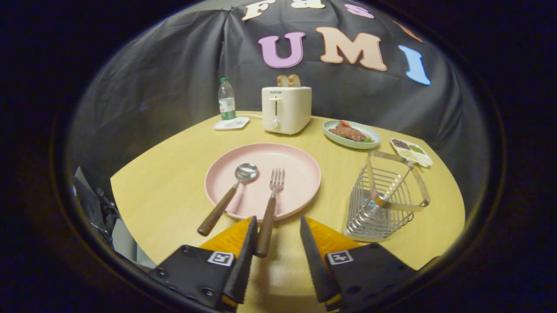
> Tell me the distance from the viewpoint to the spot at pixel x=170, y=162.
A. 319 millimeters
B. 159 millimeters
A
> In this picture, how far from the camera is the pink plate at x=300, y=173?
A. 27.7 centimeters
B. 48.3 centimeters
A
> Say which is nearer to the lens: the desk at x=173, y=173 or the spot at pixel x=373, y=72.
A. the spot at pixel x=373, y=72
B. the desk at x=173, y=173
B
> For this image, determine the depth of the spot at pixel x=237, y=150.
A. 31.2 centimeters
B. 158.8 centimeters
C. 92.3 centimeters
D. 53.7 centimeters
A
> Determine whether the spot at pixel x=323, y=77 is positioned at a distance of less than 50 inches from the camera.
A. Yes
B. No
A
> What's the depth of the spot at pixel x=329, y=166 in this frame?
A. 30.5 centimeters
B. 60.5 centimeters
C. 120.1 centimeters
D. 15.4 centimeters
A
